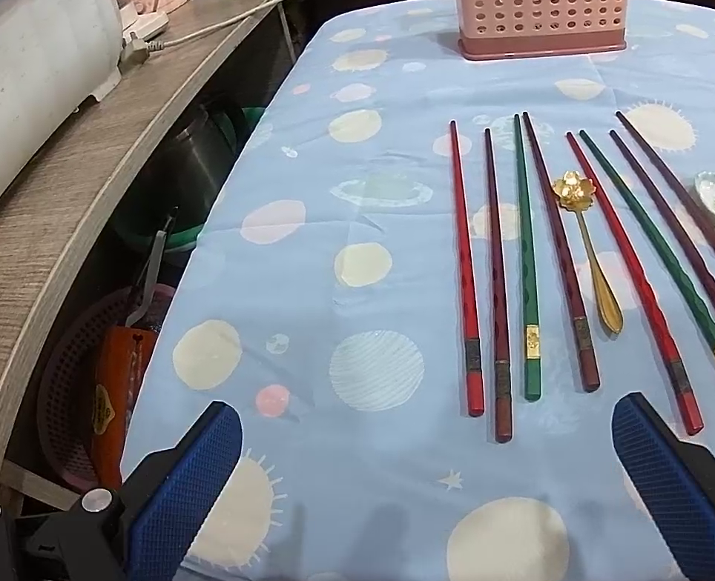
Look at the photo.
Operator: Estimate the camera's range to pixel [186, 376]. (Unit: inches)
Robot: Roughly 10.1 inches
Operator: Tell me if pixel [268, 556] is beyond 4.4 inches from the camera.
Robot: Yes
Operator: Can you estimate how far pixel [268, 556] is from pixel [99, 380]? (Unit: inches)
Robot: Roughly 12.8 inches
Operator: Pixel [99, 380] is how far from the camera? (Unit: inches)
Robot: Roughly 16.4 inches
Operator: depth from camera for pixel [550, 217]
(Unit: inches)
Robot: Roughly 10.3 inches
